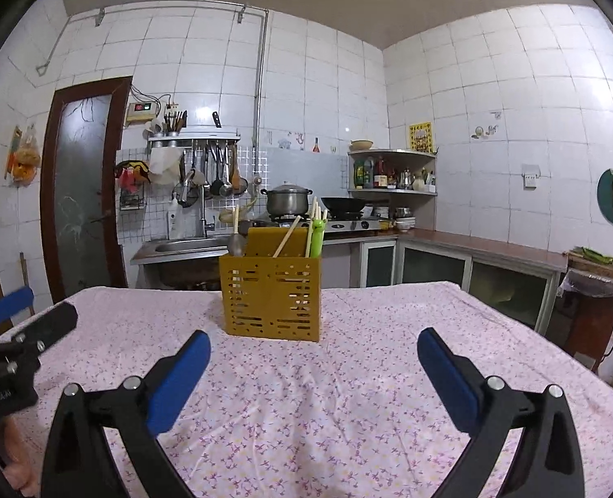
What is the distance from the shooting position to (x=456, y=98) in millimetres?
1507

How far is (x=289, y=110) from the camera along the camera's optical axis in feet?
5.545

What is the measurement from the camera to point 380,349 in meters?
0.332

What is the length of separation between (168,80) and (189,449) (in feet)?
6.153

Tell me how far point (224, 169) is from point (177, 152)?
31.9 cm

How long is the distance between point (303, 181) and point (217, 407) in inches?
69.44

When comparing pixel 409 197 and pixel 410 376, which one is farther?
pixel 409 197

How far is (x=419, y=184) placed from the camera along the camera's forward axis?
180.3 centimetres

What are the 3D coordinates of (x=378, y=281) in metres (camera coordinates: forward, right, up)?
(1.580, 0.467, -0.211)

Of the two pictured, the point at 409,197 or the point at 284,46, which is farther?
the point at 409,197

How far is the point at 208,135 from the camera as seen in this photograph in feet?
4.521

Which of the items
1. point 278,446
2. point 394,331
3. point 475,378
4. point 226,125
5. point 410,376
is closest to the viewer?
point 475,378

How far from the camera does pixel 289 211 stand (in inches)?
55.19

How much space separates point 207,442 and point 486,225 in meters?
1.968

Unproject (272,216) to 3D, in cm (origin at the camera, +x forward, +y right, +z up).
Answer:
(142.8, -19.5, 18.7)

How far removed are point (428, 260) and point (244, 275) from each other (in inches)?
52.52

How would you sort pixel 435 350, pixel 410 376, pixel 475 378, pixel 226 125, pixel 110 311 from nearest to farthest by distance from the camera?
pixel 475 378 → pixel 435 350 → pixel 410 376 → pixel 110 311 → pixel 226 125

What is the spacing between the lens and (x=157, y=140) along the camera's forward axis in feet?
3.944

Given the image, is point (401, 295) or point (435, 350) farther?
point (401, 295)

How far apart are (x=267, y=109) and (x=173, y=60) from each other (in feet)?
2.697

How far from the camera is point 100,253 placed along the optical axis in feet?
3.970

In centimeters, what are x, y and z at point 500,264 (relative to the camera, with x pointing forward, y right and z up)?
(97.7, 96.0, -7.2)

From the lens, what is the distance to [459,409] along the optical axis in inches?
2.34
